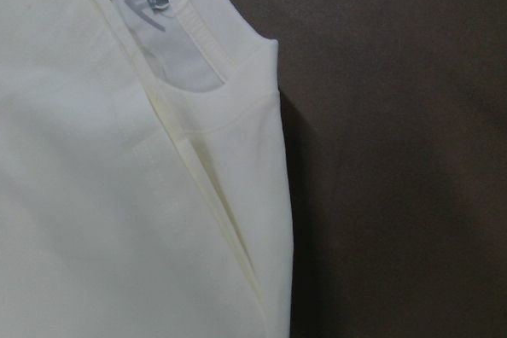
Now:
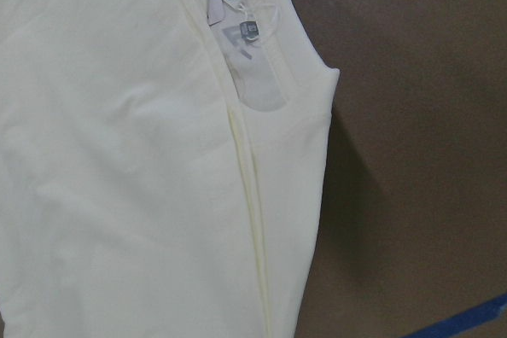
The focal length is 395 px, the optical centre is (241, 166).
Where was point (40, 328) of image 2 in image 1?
out of view
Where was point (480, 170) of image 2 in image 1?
out of view
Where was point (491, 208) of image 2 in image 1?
out of view
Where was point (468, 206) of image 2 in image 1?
out of view
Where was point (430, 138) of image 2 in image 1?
out of view
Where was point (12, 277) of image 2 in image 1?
out of view
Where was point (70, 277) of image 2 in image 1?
out of view
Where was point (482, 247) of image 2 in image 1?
out of view
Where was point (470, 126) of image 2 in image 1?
out of view
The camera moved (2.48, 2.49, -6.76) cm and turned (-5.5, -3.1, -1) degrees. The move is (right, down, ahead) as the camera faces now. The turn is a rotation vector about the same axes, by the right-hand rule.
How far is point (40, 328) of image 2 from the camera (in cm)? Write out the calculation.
Same point in image 1: out of view, so can't triangulate
Depth by eye ≈ 33.0 cm
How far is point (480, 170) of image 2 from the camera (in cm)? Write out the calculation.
Same point in image 1: out of view, so can't triangulate
Depth by eye ≈ 21.8 cm
